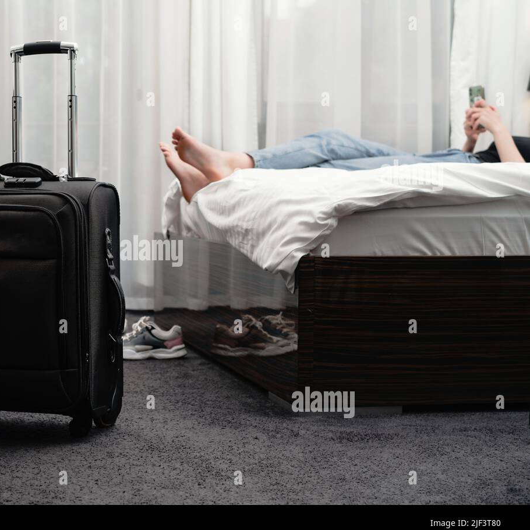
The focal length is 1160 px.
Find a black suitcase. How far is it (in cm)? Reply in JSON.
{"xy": [31, 289], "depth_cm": 289.4}
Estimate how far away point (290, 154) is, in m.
4.355
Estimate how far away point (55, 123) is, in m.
4.909
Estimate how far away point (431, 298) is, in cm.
316.2
